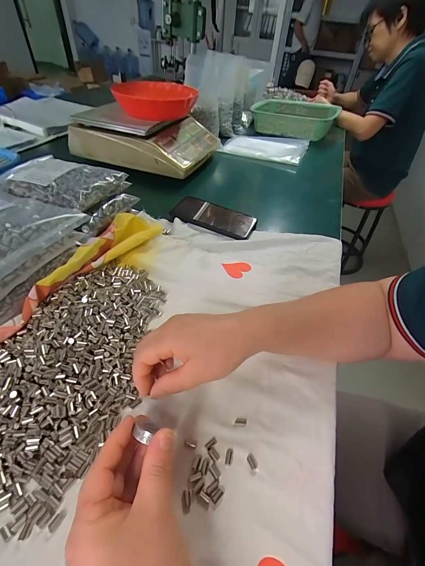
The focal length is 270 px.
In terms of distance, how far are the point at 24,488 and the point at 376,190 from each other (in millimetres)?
1500

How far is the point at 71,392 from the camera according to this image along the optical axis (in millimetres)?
267

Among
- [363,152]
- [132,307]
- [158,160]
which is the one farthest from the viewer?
[363,152]

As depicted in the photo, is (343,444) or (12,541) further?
(343,444)

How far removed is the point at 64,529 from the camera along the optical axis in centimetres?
20.6

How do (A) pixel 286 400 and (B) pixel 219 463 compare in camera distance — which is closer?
(B) pixel 219 463

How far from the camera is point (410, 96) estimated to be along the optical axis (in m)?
1.017

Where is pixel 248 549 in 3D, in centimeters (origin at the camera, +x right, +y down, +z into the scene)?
(2.8, 20.3, 20.5)

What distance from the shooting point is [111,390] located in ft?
0.911

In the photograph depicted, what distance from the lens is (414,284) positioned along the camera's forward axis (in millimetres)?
286

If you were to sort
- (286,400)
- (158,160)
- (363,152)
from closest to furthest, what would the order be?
(286,400) → (158,160) → (363,152)

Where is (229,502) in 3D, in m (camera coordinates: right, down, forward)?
(0.014, 0.183, 0.223)

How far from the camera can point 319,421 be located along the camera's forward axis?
27.4 centimetres

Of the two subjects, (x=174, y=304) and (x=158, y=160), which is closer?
(x=174, y=304)

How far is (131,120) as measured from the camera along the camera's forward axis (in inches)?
25.80

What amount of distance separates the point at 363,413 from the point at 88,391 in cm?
43.0

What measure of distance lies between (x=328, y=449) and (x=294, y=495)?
55mm

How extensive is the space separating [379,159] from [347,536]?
1.425m

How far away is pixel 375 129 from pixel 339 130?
14.0 centimetres

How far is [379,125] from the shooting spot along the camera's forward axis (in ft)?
3.344

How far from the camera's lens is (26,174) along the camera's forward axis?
419 millimetres

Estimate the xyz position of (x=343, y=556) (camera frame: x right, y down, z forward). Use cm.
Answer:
(17.0, 35.5, 34.8)

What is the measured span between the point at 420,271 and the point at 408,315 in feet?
0.175
